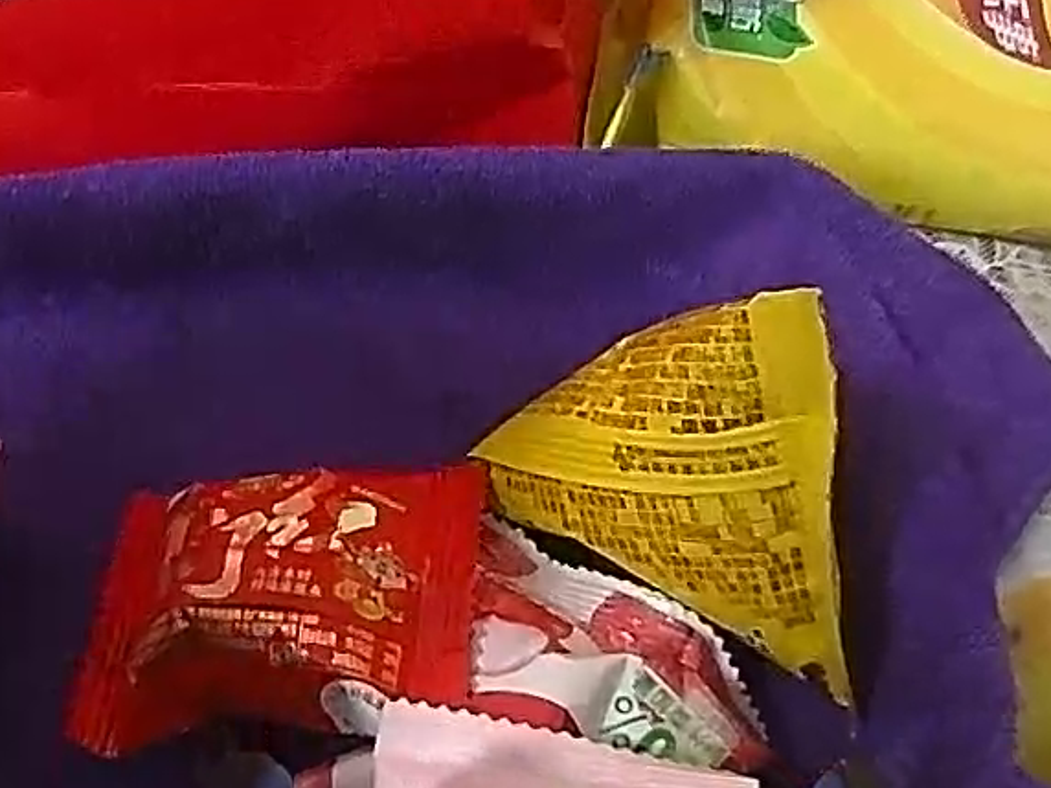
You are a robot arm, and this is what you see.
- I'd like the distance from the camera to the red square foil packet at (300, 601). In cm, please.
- approx. 16.5 cm
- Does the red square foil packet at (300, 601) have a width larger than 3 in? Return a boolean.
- false
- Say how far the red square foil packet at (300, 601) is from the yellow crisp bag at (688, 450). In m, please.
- approx. 0.061 m
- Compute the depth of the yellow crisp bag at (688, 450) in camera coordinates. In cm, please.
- approx. 15.9 cm
